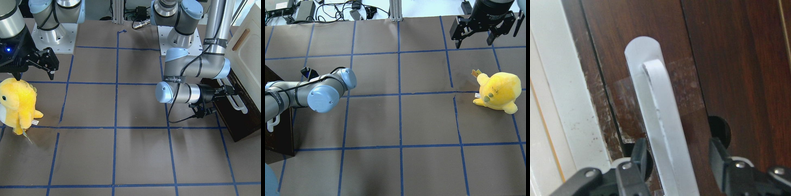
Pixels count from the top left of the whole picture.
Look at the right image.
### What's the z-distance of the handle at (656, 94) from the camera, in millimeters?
130 millimeters

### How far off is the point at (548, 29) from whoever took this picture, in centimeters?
14.7 centimeters

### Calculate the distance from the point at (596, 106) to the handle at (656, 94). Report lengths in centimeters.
5.4 centimeters

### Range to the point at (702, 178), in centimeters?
17.7 centimeters

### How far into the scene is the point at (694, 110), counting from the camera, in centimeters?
17.0 centimeters

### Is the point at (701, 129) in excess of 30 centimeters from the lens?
No

